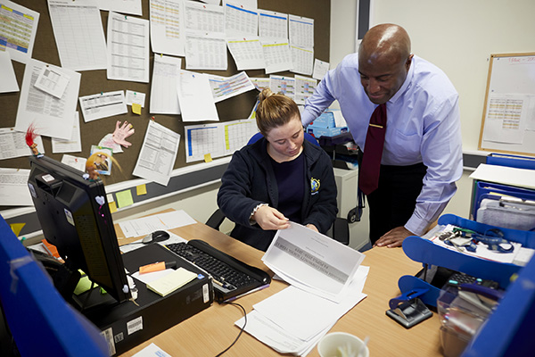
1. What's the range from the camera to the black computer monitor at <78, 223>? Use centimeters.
Somewhere near 86.2 centimeters.
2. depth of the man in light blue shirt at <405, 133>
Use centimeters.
I'd estimate 150.4 centimeters.
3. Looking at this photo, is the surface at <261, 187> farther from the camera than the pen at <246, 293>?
Yes
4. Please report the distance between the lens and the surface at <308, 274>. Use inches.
Its depth is about 45.7 inches.
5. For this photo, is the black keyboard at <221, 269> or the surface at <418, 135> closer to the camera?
The black keyboard at <221, 269>, it seems.
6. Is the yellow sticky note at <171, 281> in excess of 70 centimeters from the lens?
Yes
